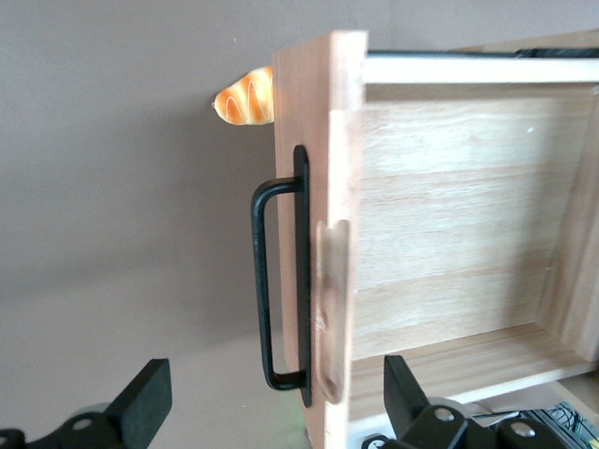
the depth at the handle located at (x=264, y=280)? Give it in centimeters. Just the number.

24.0

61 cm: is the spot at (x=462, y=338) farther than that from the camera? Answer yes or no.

no

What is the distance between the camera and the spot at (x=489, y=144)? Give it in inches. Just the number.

12.3

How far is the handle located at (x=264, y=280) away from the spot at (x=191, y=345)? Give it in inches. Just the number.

14.8

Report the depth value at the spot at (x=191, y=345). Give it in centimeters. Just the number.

55.6

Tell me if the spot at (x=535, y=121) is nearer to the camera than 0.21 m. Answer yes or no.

no

